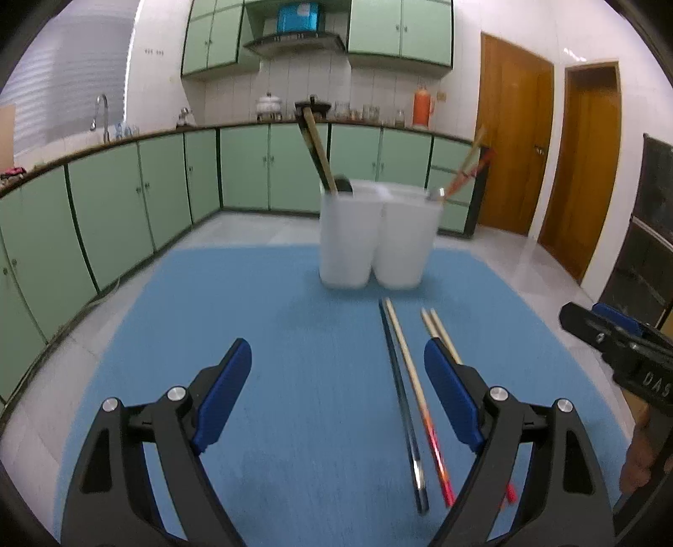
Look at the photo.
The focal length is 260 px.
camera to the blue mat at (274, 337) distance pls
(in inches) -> 9.9 inches.
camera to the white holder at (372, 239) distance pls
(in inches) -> 12.0 inches.
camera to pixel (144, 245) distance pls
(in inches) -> 47.6 inches.
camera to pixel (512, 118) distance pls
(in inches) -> 67.0 inches.
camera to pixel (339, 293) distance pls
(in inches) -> 12.7 inches.
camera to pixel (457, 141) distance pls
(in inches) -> 59.4 inches.
